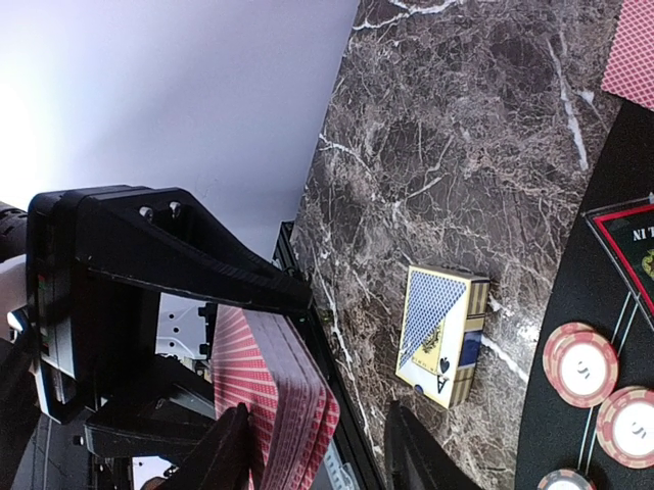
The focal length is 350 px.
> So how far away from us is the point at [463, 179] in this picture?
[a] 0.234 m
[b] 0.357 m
[a]
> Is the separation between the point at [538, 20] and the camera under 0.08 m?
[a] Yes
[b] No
[b]
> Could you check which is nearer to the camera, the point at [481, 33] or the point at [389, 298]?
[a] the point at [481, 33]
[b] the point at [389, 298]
[a]
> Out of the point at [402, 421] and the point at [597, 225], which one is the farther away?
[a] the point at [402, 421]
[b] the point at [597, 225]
[b]
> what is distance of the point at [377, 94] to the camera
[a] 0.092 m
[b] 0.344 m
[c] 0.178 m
[b]
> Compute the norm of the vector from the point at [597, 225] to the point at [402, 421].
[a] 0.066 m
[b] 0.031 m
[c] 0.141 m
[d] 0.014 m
[c]
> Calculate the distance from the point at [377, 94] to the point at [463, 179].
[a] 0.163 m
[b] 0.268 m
[a]
